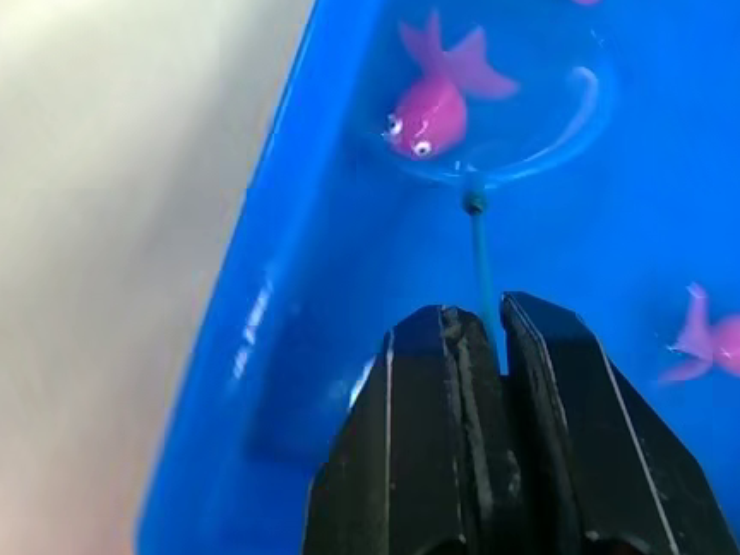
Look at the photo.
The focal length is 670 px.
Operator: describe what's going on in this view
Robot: The black gripper is holding a thin teal handle with a round hoop, like a small scoop net, over a blue tub that looks filled with water. A pink toy fish is at the hoop, with another at the right edge and a bit of pink at the top edge. A blurry pale surface is outside the tub on the left.
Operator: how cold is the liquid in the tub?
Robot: Can't tell from a photo.
Operator: Estimate depth: the pink fish at (434,113). Report lengths in cm.
Robot: around 15.1 cm
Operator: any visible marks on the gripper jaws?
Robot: Yes, there are pale, scuffed-looking lines running along the edges of the black jaws.
